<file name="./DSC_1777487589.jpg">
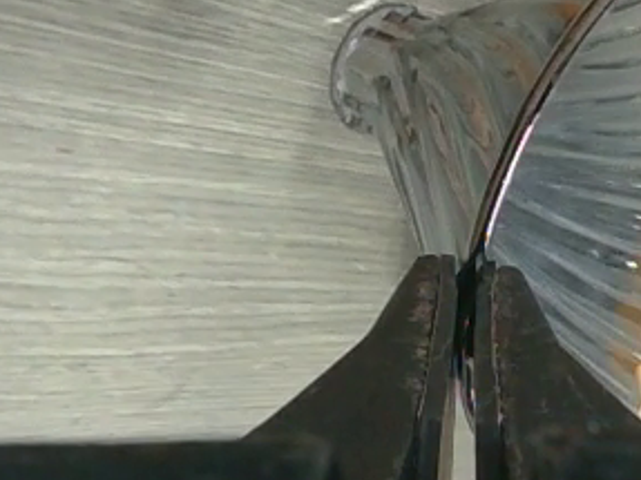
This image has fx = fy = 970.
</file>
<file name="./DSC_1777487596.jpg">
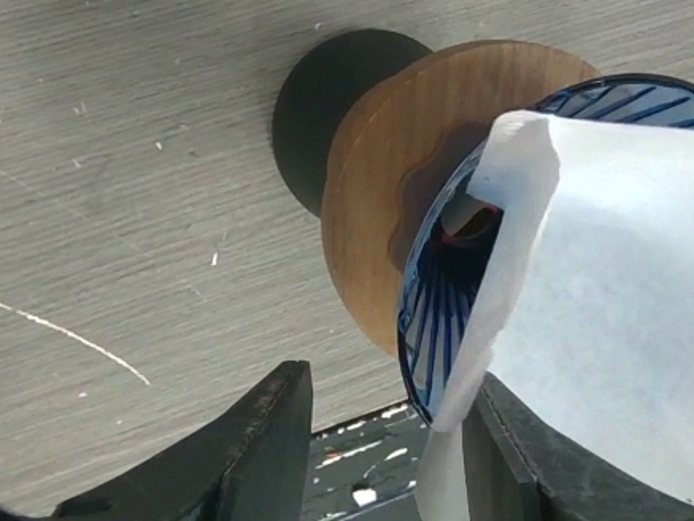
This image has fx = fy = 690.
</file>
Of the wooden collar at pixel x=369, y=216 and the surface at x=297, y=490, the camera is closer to the surface at x=297, y=490.
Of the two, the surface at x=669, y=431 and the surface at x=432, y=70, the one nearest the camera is the surface at x=669, y=431.
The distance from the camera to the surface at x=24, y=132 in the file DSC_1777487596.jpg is 0.291 meters.
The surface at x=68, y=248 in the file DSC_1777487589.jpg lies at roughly 0.270 meters from the camera.
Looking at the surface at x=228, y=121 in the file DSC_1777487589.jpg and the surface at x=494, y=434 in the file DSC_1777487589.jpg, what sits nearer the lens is the surface at x=494, y=434 in the file DSC_1777487589.jpg.
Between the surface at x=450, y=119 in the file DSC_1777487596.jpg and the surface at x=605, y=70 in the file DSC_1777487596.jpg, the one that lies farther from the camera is the surface at x=605, y=70 in the file DSC_1777487596.jpg.
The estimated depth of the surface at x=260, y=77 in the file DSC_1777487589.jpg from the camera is 0.283 meters.
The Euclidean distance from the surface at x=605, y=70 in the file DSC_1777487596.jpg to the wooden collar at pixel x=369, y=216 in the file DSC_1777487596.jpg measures 0.220 meters.
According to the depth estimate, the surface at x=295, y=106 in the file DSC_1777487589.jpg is 0.293 meters from the camera.
